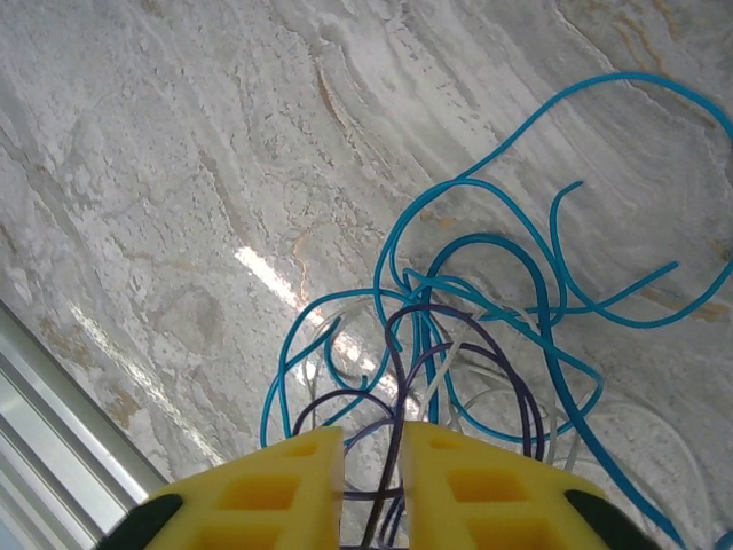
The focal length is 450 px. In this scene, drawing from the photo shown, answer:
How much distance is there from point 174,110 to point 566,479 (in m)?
0.189

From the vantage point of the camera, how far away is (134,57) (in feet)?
0.618

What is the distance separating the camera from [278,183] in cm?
17.2

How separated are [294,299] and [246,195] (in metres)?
0.046

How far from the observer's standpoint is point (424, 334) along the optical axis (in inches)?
6.13

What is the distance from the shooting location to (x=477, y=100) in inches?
5.78

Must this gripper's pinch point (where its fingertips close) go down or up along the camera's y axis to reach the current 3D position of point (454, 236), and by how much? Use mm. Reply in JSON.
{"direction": "up", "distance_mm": 49}

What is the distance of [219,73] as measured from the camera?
176mm

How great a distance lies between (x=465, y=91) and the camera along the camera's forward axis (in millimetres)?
148

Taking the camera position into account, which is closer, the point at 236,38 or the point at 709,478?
the point at 709,478

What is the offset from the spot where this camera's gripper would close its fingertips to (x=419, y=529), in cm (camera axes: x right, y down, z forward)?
(0.7, 0.3, -2.5)

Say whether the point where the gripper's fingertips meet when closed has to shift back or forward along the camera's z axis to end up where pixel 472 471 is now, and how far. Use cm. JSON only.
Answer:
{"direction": "back", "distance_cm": 2.2}

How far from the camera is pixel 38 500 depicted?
0.231 metres

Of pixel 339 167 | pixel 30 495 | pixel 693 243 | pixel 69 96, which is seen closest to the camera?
pixel 693 243

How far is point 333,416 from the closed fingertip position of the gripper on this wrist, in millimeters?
84

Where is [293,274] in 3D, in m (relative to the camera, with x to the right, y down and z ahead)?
(-0.029, 0.000, 0.174)

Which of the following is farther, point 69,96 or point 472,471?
point 69,96

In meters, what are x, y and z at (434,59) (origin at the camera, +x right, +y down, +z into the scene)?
(0.022, -0.073, 0.150)

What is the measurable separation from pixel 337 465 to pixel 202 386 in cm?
13.3

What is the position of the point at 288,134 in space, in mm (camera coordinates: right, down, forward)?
(-30, -53, 169)

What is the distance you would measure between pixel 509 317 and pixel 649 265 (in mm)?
45

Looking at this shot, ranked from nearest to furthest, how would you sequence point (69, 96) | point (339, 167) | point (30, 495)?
point (339, 167) < point (69, 96) < point (30, 495)

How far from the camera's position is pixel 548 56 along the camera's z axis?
13.9cm

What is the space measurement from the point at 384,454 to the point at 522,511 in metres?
0.116

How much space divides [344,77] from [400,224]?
0.186 feet

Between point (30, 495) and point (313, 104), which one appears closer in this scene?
point (313, 104)

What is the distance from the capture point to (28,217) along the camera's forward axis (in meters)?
0.217
